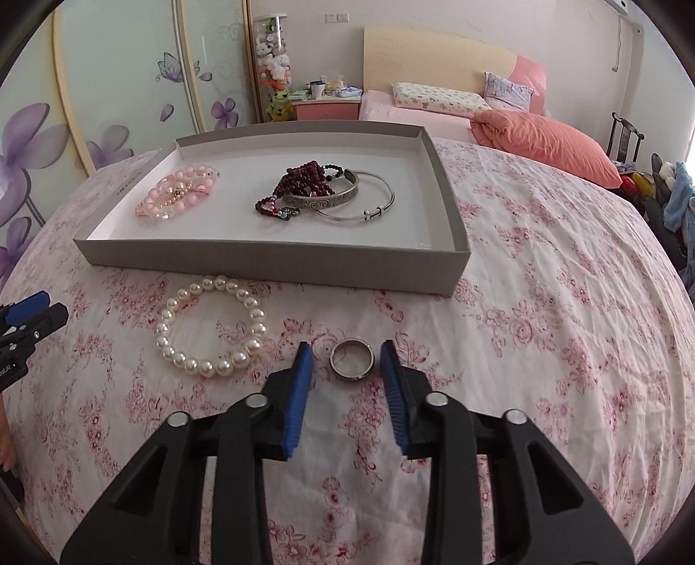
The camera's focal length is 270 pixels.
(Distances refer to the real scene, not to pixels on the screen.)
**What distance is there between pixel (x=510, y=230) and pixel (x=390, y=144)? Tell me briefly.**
Around 158 millimeters.

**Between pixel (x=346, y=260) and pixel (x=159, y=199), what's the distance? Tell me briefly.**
approx 220 millimeters

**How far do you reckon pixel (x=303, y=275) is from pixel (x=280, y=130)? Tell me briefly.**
Close to 218 millimeters.

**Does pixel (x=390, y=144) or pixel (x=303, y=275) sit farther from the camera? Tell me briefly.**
Farther: pixel (x=390, y=144)

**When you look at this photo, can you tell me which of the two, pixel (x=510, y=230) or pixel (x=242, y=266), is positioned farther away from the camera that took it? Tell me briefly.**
Pixel (x=510, y=230) is deeper.

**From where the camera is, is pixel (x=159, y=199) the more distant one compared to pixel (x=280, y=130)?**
No

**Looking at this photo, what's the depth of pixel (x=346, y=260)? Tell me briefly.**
I'd say 133 millimeters.

